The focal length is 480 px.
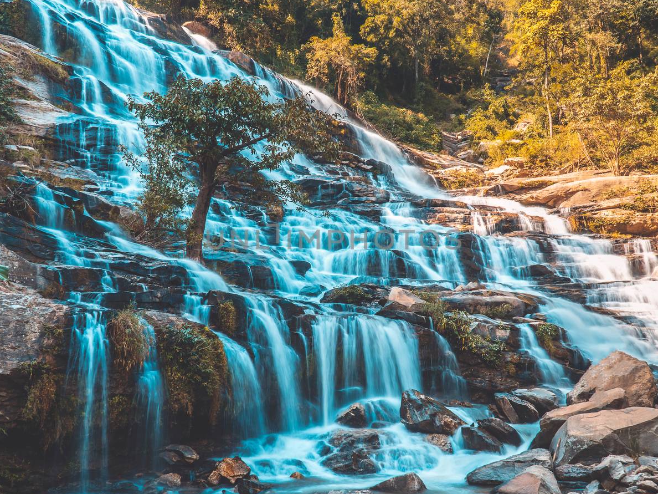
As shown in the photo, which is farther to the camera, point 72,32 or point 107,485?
point 72,32

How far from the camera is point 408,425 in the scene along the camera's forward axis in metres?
8.04

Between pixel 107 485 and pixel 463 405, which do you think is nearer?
pixel 107 485

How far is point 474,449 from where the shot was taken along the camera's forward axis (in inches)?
294

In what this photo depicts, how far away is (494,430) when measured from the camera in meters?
7.76

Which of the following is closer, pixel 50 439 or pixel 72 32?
pixel 50 439

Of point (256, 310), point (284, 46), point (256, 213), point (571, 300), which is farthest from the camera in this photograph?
point (284, 46)

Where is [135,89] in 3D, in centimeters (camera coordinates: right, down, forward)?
(-917, -749, 2265)

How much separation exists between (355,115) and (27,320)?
30.9 metres

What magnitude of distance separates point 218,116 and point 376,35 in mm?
34780

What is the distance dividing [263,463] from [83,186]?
10553 mm

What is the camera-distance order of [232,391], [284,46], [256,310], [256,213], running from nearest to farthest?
1. [232,391]
2. [256,310]
3. [256,213]
4. [284,46]

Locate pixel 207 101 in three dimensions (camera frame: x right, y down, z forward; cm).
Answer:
(-275, -332, 1084)

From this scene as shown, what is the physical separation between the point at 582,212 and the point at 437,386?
15026 millimetres

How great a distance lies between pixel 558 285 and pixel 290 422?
11333mm

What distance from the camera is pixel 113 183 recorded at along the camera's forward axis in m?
15.2

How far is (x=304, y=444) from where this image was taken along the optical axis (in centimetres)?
770

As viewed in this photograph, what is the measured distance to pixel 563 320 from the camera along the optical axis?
42.8 feet

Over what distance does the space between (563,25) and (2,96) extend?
32889mm

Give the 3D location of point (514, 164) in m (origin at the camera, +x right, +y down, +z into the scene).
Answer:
(11.73, -5.22, 29.98)

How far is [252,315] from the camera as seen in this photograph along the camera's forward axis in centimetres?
902

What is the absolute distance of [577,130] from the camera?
84.8 ft

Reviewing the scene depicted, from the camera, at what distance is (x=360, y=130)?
1194 inches
